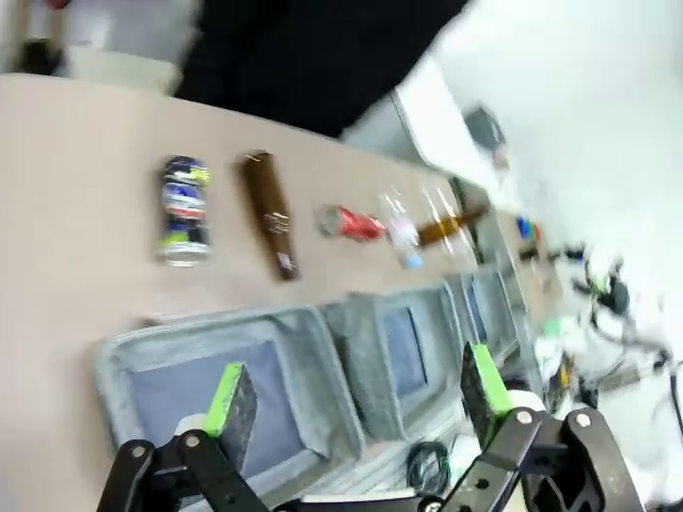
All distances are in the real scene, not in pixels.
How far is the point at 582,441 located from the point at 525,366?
1980 millimetres

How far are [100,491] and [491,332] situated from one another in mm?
995

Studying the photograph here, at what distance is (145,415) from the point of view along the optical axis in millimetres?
346

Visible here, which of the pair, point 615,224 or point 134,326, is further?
point 615,224

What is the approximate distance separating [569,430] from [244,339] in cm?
43.3

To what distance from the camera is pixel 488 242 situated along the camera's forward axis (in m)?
1.81

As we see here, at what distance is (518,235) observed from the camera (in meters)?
1.98

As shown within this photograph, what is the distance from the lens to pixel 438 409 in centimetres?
62.6

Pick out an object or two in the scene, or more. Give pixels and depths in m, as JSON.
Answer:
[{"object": "dark can", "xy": [184, 209], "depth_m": 0.425}]

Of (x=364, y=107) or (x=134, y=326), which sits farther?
(x=364, y=107)

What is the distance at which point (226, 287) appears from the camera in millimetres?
489

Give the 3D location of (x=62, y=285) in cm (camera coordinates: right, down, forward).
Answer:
(-29.5, 2.5, 33.0)

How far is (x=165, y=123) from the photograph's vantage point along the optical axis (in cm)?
49.5

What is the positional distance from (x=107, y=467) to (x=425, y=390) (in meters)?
0.57

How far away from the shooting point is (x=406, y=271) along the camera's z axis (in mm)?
824

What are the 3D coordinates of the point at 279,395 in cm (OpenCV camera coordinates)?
(-8.4, 17.5, 48.1)

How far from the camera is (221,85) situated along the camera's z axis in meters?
0.65

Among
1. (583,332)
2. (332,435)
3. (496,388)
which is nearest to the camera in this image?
(496,388)
